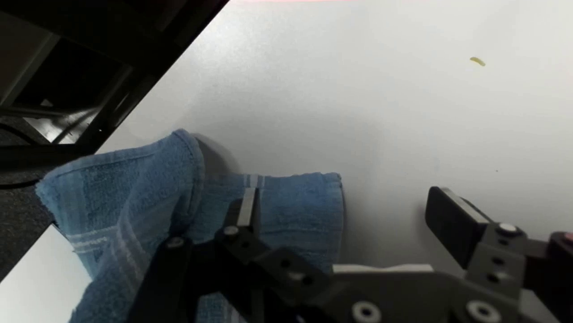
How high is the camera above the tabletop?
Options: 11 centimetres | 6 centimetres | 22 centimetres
22 centimetres
